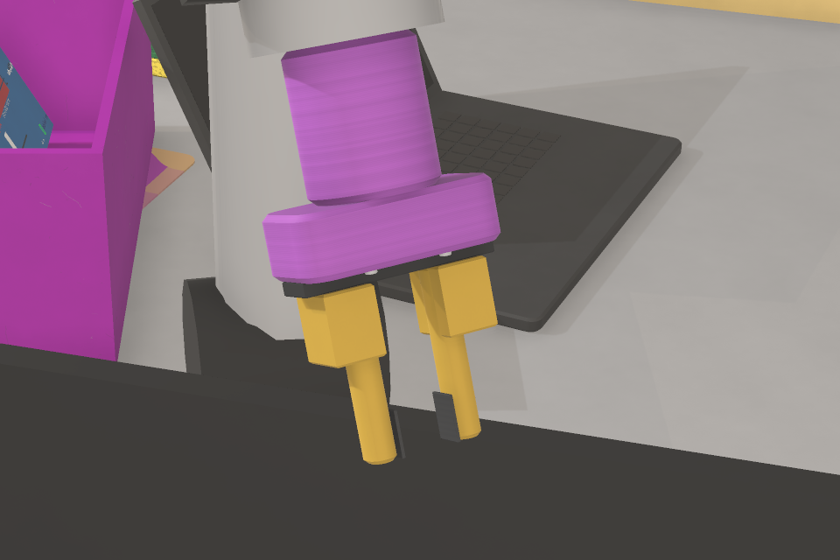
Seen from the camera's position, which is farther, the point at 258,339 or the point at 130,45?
the point at 130,45

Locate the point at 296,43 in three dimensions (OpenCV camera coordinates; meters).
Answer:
(-0.048, -0.091, 0.768)

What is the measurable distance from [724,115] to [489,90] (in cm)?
21.7

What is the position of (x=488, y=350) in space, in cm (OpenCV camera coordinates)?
(5.0, 5.1, 144.7)

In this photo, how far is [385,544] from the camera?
1090 mm

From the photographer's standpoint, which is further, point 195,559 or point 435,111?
point 435,111

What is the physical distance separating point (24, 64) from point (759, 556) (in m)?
0.92

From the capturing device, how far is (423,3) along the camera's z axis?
77.9cm

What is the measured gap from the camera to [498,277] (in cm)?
151.7

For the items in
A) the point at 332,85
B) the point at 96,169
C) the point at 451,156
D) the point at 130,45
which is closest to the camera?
the point at 332,85

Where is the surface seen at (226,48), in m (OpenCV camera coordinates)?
(-0.107, -0.128, 1.103)

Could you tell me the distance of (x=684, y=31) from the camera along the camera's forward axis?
198.8cm

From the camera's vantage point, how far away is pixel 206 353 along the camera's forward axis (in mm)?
1168

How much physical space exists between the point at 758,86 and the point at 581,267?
1.397ft

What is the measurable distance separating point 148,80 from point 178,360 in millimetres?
352

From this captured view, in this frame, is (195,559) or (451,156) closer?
(195,559)

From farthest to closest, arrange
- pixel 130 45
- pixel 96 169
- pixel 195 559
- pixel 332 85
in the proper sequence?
pixel 130 45 → pixel 96 169 → pixel 195 559 → pixel 332 85

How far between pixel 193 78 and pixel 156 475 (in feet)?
1.60

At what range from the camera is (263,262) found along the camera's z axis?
3.788 ft

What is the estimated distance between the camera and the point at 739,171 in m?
1.71

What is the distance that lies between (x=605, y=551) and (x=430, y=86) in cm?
82.1

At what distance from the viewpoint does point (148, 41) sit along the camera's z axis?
1691 mm

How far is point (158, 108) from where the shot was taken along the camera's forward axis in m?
1.80
